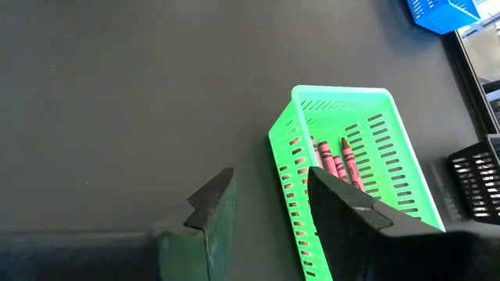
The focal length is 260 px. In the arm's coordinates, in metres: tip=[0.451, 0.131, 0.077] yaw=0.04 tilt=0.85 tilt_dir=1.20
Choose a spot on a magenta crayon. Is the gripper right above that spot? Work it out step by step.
Magenta crayon: at (325, 151)
Going straight down, the gripper lands at: (217, 208)
Offset right in the picture ≈ 0.094 m
Offset up in the picture ≈ 0.054 m
Picture right, in the arm's axes = (cos(yaw), sin(yaw)) = (cos(0.04), sin(0.04)) = (0.999, 0.040)
Picture up, in the arm's axes = (-sin(yaw), cos(yaw)) = (-0.040, 0.999)
Move = offset right × picture right + offset up × picture up = 0.094 × (0.999, 0.040) + 0.054 × (-0.040, 0.999) = (0.092, 0.058) m
Target = tip + move = (0.451, 0.131) + (0.092, 0.058) = (0.543, 0.189) m
Distance to move = √(0.092² + 0.058²) = 0.109 m
Lined up (within 0.02 m)? 0.109 ≥ 0.02, so no
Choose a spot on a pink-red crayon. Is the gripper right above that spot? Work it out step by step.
Pink-red crayon: at (346, 148)
Going straight down, the gripper lands at: (217, 208)
Offset right in the picture ≈ 0.125 m
Offset up in the picture ≈ 0.063 m
Picture right, in the arm's axes = (cos(yaw), sin(yaw)) = (cos(0.04), sin(0.04)) = (0.999, 0.040)
Picture up, in the arm's axes = (-sin(yaw), cos(yaw)) = (-0.040, 0.999)
Move = offset right × picture right + offset up × picture up = 0.125 × (0.999, 0.040) + 0.063 × (-0.040, 0.999) = (0.122, 0.068) m
Target = tip + move = (0.451, 0.131) + (0.122, 0.068) = (0.573, 0.199) m
Distance to move = √(0.122² + 0.068²) = 0.140 m
Lined up (within 0.02 m)? 0.140 ≥ 0.02, so no
